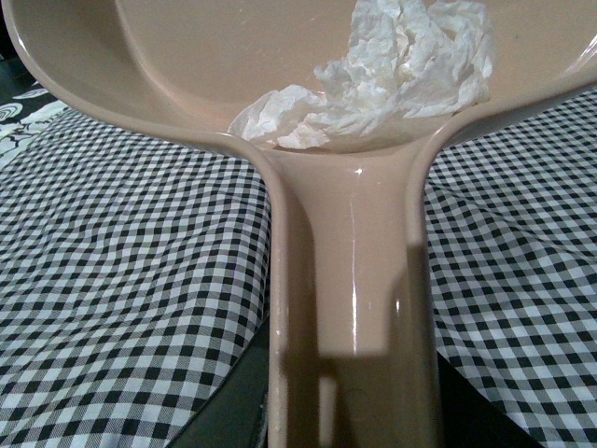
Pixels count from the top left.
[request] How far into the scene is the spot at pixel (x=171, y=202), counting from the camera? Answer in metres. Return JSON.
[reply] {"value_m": 0.501}
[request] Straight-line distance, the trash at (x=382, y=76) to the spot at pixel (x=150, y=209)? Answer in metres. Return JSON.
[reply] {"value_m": 0.445}
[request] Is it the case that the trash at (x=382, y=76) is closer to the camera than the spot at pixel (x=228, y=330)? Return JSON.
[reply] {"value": true}
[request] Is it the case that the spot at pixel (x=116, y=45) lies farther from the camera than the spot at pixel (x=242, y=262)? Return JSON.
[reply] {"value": false}
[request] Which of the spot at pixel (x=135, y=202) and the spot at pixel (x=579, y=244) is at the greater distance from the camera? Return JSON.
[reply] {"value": "spot at pixel (x=135, y=202)"}
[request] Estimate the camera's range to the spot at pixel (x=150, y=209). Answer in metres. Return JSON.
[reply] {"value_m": 0.492}
